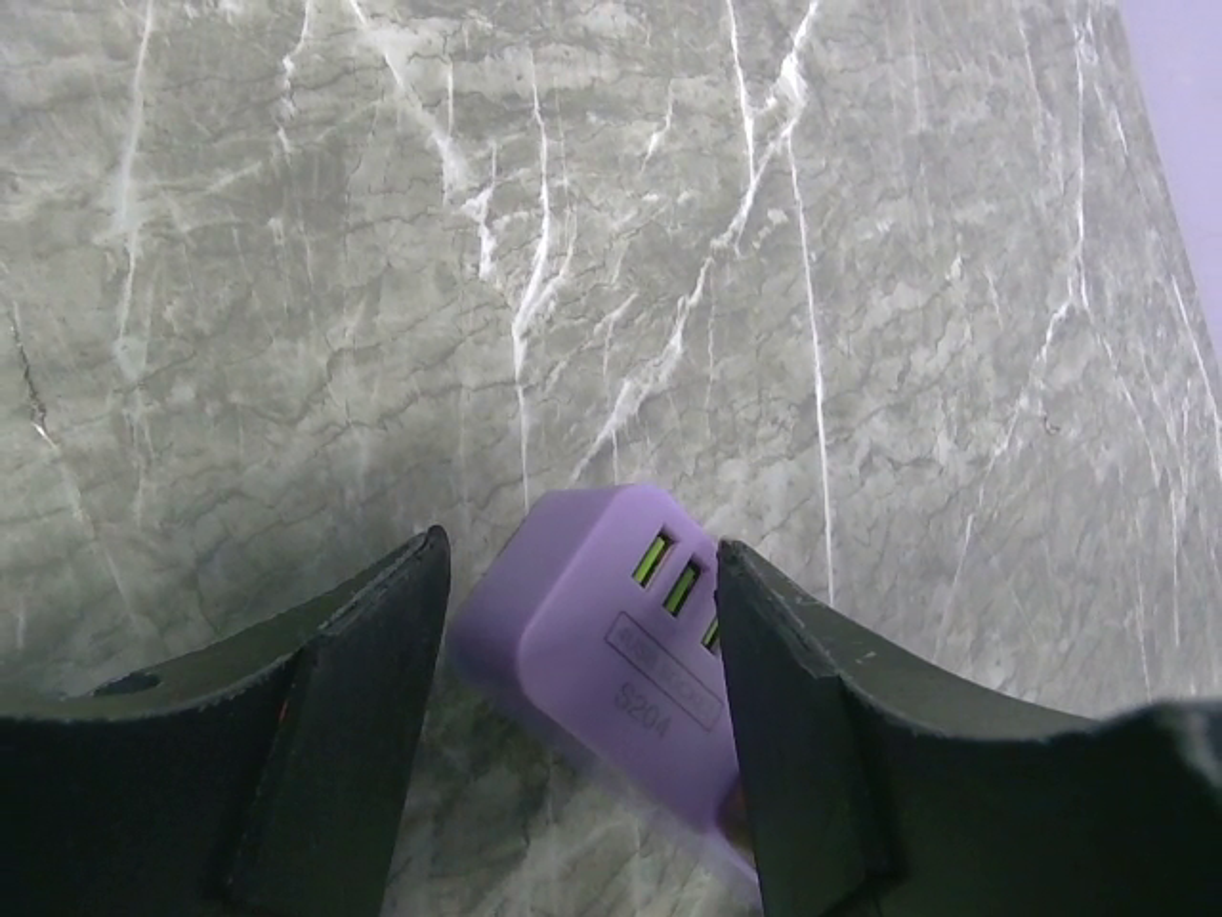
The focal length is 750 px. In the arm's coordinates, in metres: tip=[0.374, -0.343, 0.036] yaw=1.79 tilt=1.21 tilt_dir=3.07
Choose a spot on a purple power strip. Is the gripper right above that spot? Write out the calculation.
Purple power strip: pixel (583, 631)
Where the gripper would land: (578, 552)
Gap right in the image: about -0.003 m
Gap up in the image: about -0.016 m
Image right, in the arm's axes = (cos(yaw), sin(yaw)) = (cos(1.79), sin(1.79)) = (-0.217, 0.976)
Image up, in the arm's axes = (-sin(yaw), cos(yaw)) = (-0.976, -0.217)
Move = gap right * image right + gap up * image up = -0.003 * (-0.217, 0.976) + (-0.016) * (-0.976, -0.217) = (0.016, 0.001) m
Goal = tip + move = (0.374, -0.343) + (0.016, 0.001) = (0.390, -0.342) m
Length of the move = sqrt(0.016^2 + 0.001^2) = 0.016 m
Lined up (within 0.02 m)? 0.016 < 0.02, so yes
